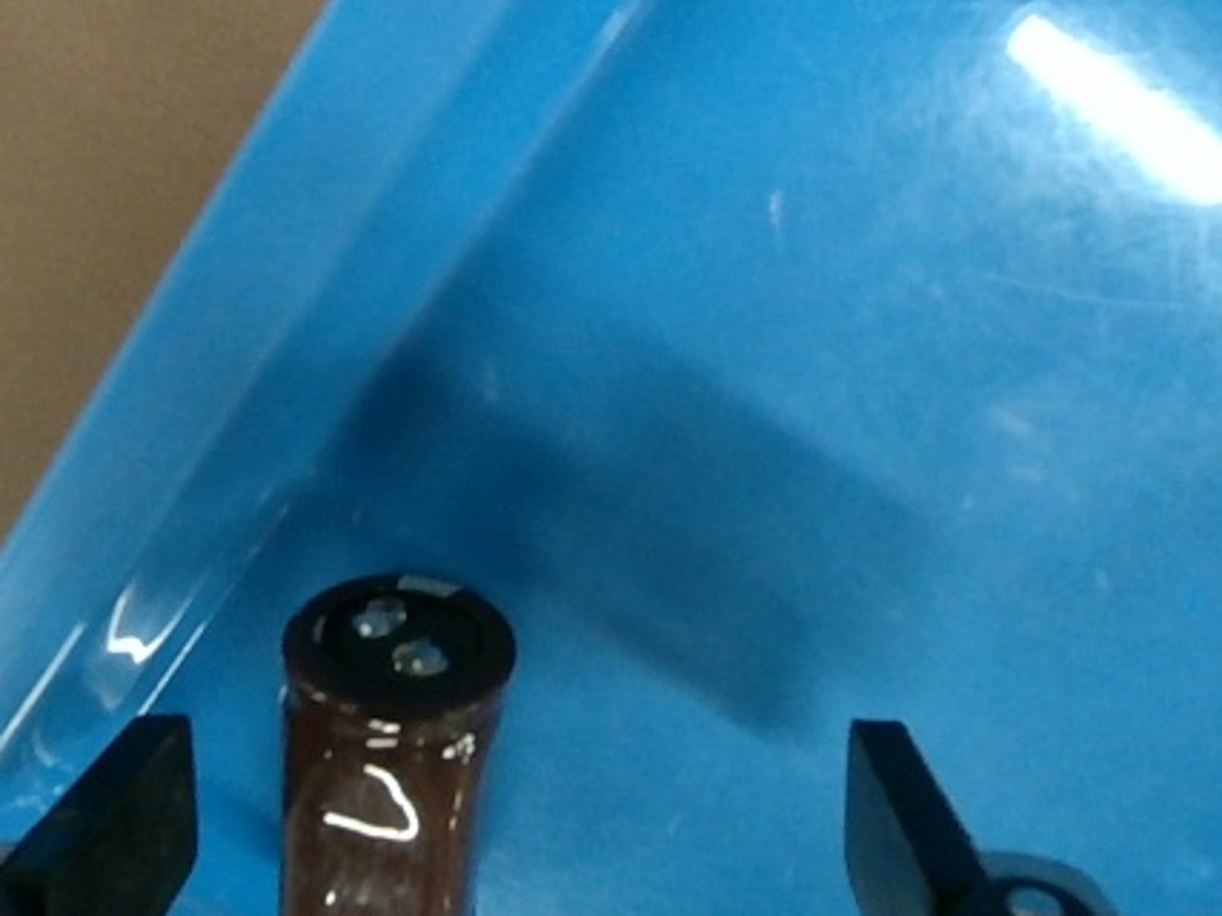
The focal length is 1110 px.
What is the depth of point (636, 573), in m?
0.15
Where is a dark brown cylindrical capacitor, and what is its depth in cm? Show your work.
Location: (399, 662)
Edges: (284, 804), (473, 807)
Apparent span = √((473 - 284)² + (807 - 804)²) = 189 px
Physical span ≈ 2.3 cm
Depth = focal length · physical span / apparent span = 1110 · 2.3 / 189 = 13.5 cm
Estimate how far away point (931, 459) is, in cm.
14.3
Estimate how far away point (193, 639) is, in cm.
16.0
